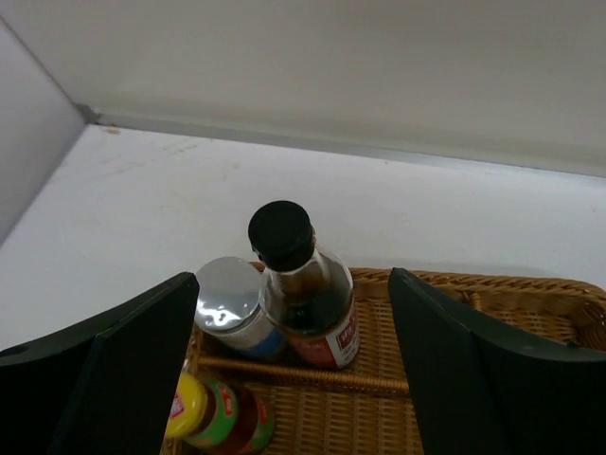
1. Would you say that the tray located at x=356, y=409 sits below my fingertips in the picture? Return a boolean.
true
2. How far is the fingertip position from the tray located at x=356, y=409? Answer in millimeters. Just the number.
264
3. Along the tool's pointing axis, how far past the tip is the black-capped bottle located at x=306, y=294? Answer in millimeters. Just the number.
33
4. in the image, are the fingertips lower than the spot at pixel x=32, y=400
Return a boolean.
false
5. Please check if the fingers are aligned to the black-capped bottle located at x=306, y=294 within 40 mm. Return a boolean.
false
